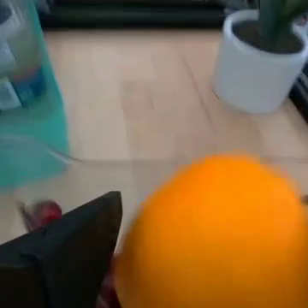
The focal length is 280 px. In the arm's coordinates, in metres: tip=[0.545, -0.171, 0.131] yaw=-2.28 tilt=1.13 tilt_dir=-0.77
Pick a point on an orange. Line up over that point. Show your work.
Orange: pixel (217, 231)
Going straight down, the gripper lands at: (220, 202)
Offset right in the image ≈ -0.004 m
Offset up in the image ≈ -0.018 m
Image right, in the arm's axes = (cos(yaw), sin(yaw)) = (cos(-2.28), sin(-2.28)) = (-0.651, -0.759)
Image up, in the arm's axes = (-sin(yaw), cos(yaw)) = (0.759, -0.651)
Move = offset right × image right + offset up × image up = -0.004 × (-0.651, -0.759) + (-0.018) × (0.759, -0.651) = (-0.011, 0.015) m
Target = tip + move = (0.545, -0.171) + (-0.011, 0.015) = (0.534, -0.156) m
Length of the move = √((-0.011)² + 0.015²) = 0.019 m
Lined up before moving (within 0.02 m)? 0.019 < 0.02, so yes
